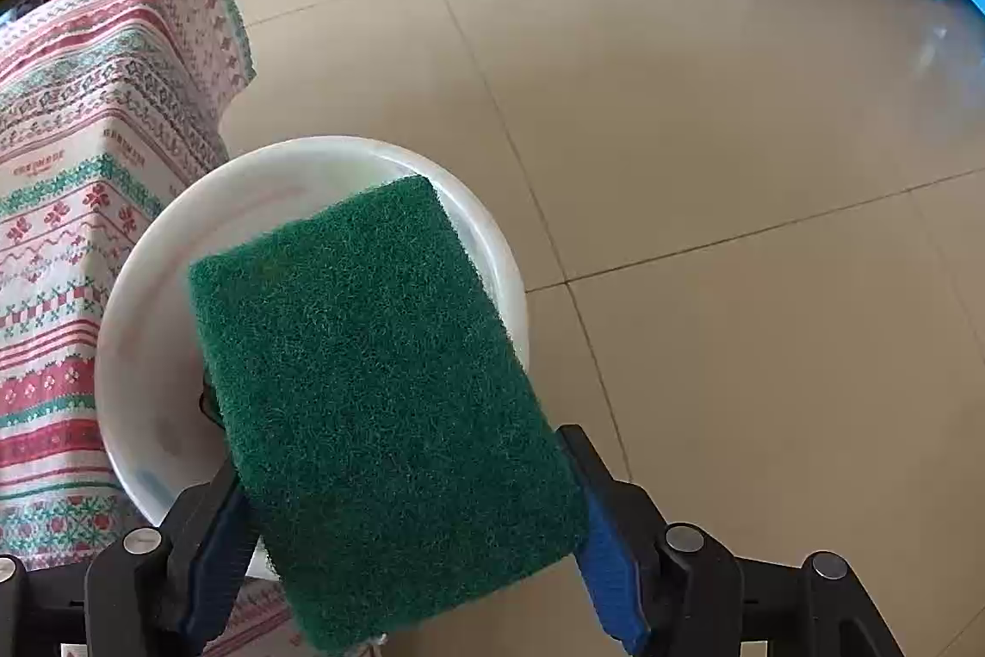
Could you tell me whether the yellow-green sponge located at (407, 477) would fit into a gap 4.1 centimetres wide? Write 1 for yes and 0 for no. 0
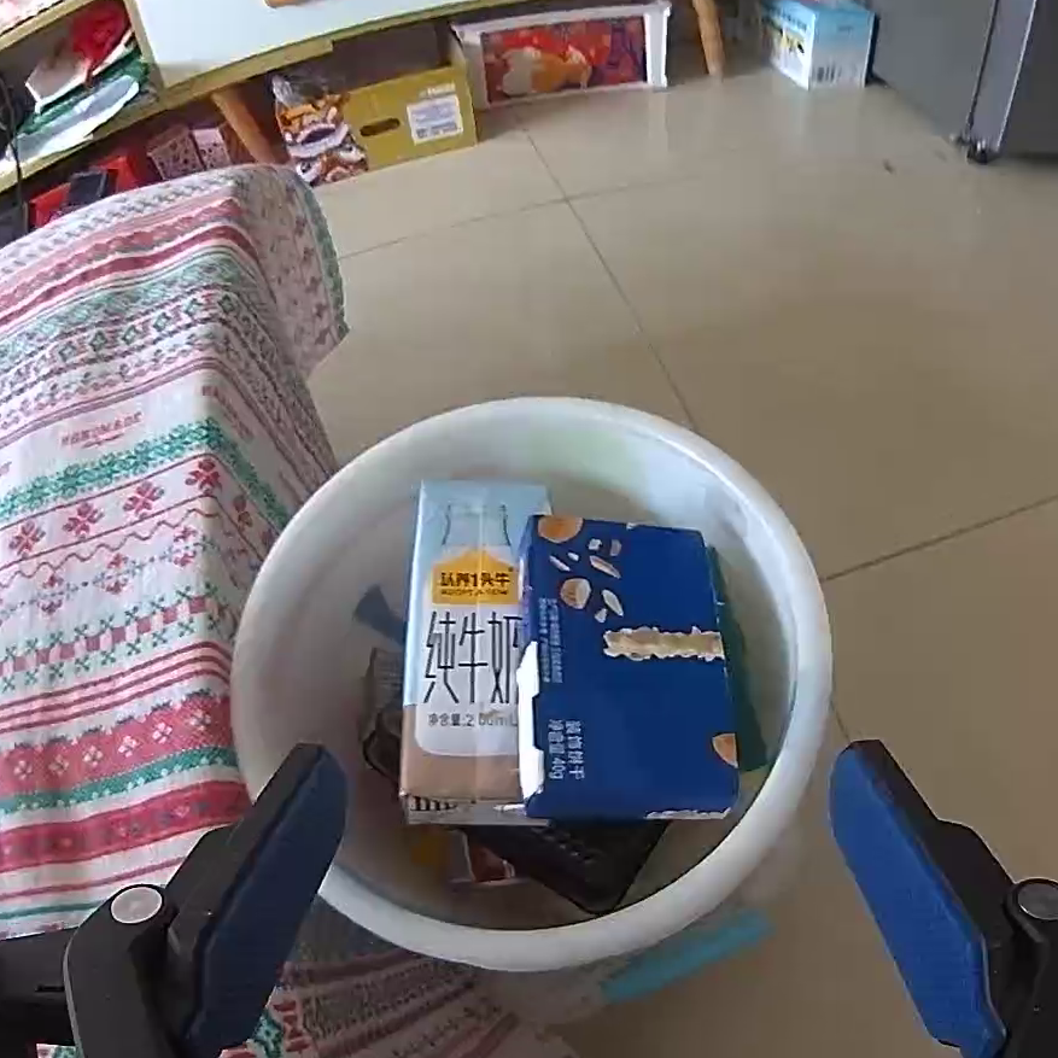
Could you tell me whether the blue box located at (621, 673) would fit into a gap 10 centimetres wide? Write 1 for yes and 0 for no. 1
